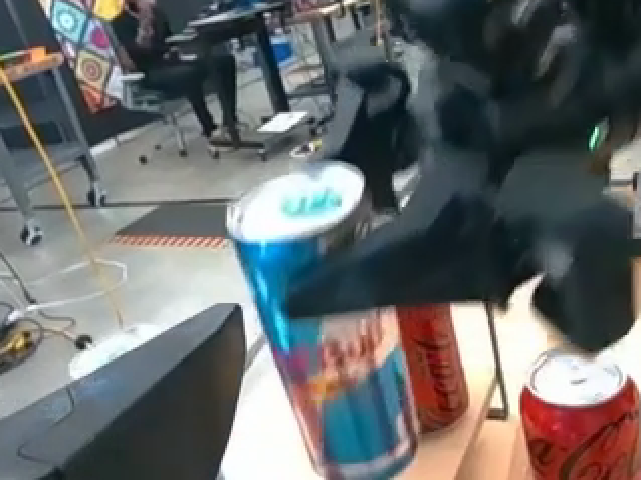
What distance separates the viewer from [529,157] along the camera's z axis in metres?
0.207

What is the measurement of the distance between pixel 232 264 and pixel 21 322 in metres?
0.943

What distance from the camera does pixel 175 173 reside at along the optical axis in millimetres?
4611

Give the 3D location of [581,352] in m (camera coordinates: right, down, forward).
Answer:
(0.084, 0.036, 0.203)

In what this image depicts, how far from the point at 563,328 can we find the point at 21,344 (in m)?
2.908

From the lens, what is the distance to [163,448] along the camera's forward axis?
8.0 centimetres

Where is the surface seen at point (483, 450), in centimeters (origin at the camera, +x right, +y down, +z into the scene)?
(12.2, 15.7, 47.8)

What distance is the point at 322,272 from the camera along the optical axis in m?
0.227

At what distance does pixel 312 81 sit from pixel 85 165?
175.5 centimetres

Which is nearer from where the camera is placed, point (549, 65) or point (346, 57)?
point (549, 65)

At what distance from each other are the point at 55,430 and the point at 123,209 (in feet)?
13.975

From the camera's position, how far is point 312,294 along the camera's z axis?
22.9 cm

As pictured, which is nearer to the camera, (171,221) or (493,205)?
(493,205)

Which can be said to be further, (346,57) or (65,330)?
(65,330)

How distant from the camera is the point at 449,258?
222 millimetres

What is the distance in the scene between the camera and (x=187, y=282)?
2.974 m

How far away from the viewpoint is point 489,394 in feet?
1.531

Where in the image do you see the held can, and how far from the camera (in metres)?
(587, 454), 0.327 metres
